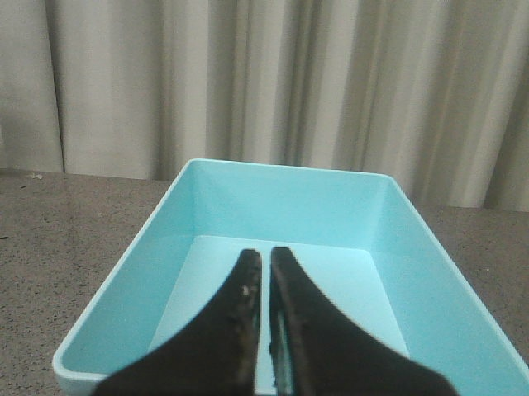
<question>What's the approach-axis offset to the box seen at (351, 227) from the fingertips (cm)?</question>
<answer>34.8 cm.</answer>
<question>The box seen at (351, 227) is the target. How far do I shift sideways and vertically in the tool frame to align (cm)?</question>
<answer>Right 11.1 cm, down 15.5 cm.</answer>
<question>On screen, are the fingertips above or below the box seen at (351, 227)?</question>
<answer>Below.</answer>
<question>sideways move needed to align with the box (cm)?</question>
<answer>Right 11.1 cm.</answer>
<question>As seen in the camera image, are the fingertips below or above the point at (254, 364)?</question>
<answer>Above.</answer>
